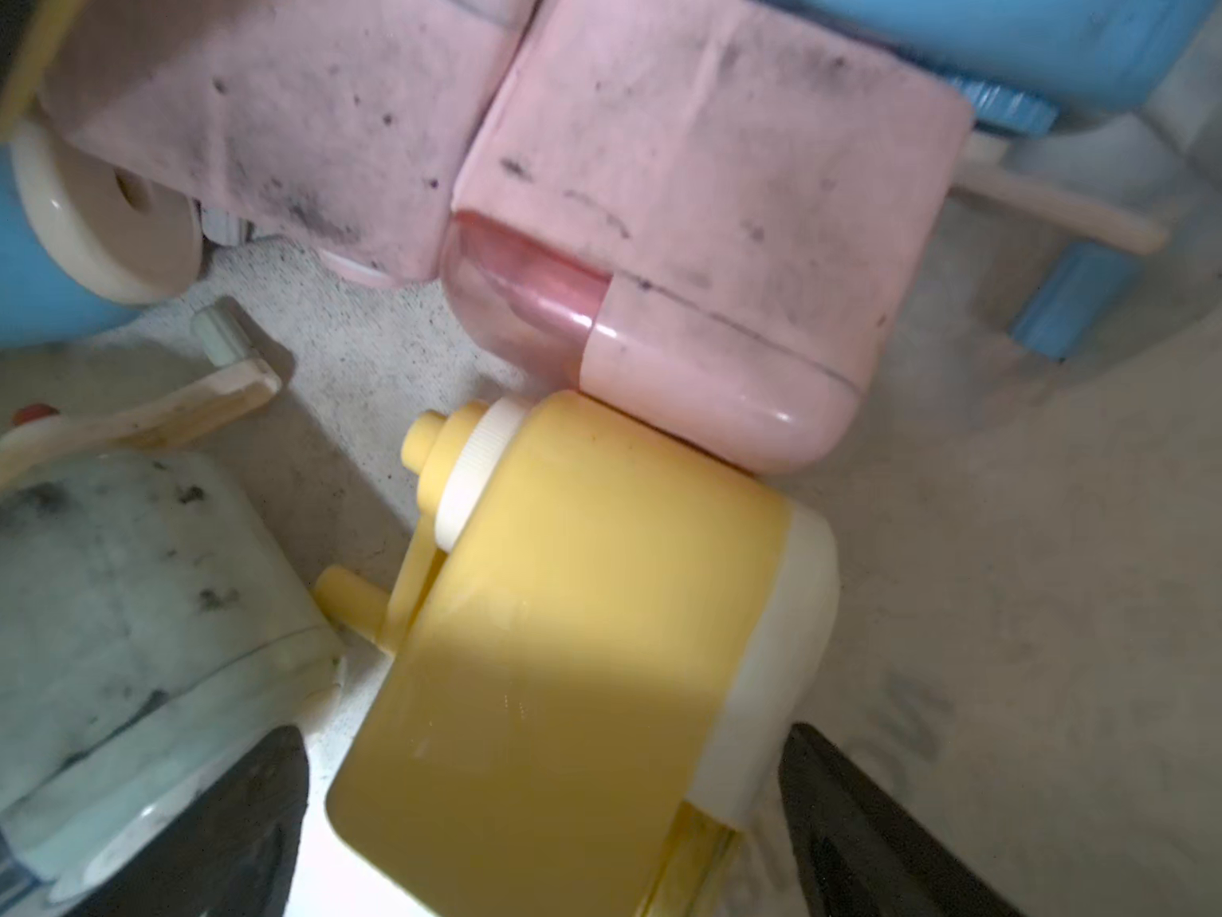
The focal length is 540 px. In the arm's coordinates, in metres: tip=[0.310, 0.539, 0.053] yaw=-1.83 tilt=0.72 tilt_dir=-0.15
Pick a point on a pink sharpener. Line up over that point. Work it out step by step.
Pink sharpener: at (705, 249)
Going straight down, the gripper lands at: (563, 736)
Error right in the picture ≈ 0.025 m
Error up in the picture ≈ 0.077 m
Picture right, in the arm's axes = (cos(yaw), sin(yaw)) = (cos(-1.83), sin(-1.83)) = (-0.256, -0.967)
Picture up, in the arm's axes = (-sin(yaw), cos(yaw)) = (0.967, -0.256)
Move = error right · picture right + error up · picture up = 0.025 · (-0.256, -0.967) + 0.077 · (0.967, -0.256) = (0.068, -0.044) m
Goal = tip + move = (0.310, 0.539) + (0.068, -0.044) = (0.378, 0.495) m
Length of the move = √(0.068² + (-0.044)²) = 0.081 m
Lined up already (within 0.02 m)? 0.081 ≥ 0.02, so no
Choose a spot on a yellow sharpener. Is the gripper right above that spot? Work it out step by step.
Yellow sharpener: at (565, 631)
Going straight down, the gripper lands at: (563, 736)
Error right in the picture ≈ 0.003 m
Error up in the picture ≈ 0.024 m
Picture right, in the arm's axes = (cos(yaw), sin(yaw)) = (cos(-1.83), sin(-1.83)) = (-0.256, -0.967)
Picture up, in the arm's axes = (-sin(yaw), cos(yaw)) = (0.967, -0.256)
Move = error right · picture right + error up · picture up = 0.003 · (-0.256, -0.967) + 0.024 · (0.967, -0.256) = (0.022, -0.009) m
Goal = tip + move = (0.310, 0.539) + (0.022, -0.009) = (0.332, 0.530) m
Length of the move = √(0.022² + (-0.009)²) = 0.024 m
Lined up (within 0.02 m)? 0.024 ≥ 0.02, so no
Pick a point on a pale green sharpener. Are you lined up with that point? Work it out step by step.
Pale green sharpener: at (43, 619)
Going straight down, the gripper lands at: (563, 736)
Error right in the picture ≈ -0.080 m
Error up in the picture ≈ 0.024 m
Picture right, in the arm's axes = (cos(yaw), sin(yaw)) = (cos(-1.83), sin(-1.83)) = (-0.256, -0.967)
Picture up, in the arm's axes = (-sin(yaw), cos(yaw)) = (0.967, -0.256)
Move = error right · picture right + error up · picture up = -0.080 · (-0.256, -0.967) + 0.024 · (0.967, -0.256) = (0.044, 0.071) m
Goal = tip + move = (0.310, 0.539) + (0.044, 0.071) = (0.354, 0.610) m
Length of the move = √(0.044² + 0.071²) = 0.084 m
Lined up (within 0.02 m)? 0.084 ≥ 0.02, so no
